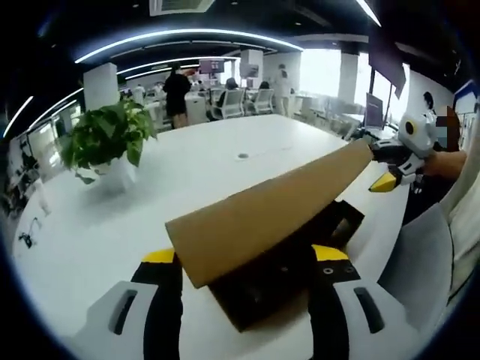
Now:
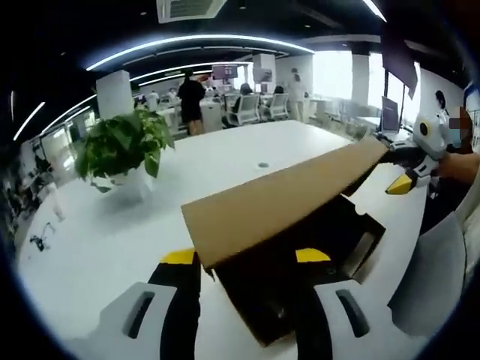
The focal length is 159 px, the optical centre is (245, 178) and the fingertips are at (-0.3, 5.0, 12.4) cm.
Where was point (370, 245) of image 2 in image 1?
[349, 232]
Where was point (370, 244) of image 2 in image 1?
[349, 231]
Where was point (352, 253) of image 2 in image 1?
[331, 237]
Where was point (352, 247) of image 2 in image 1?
[330, 234]
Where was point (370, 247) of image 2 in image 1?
[350, 234]
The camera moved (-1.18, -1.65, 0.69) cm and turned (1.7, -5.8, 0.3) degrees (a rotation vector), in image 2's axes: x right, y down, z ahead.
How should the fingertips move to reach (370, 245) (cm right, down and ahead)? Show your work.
Same point in image 1: (349, 232)
Lens distortion: too large to triangulate
Depth by eye ≈ 20.8 cm
Right of the camera ≈ 23.2 cm
Down from the camera ≈ 12.4 cm
Offset = (right, down, depth) − fingertips = (23.2, 12.4, 20.8) − (-0.3, 5.0, 12.4) = (23.5, 7.4, 8.4) cm
Would the fingertips close on that exact spot? no
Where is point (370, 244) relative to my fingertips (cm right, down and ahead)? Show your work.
Same point in image 1: (349, 231)
Lens distortion: too large to triangulate
Depth by eye ≈ 21.1 cm
Right of the camera ≈ 23.4 cm
Down from the camera ≈ 12.3 cm
Offset = (right, down, depth) − fingertips = (23.4, 12.3, 21.1) − (-0.3, 5.0, 12.4) = (23.7, 7.3, 8.7) cm
Would the fingertips close on that exact spot? no
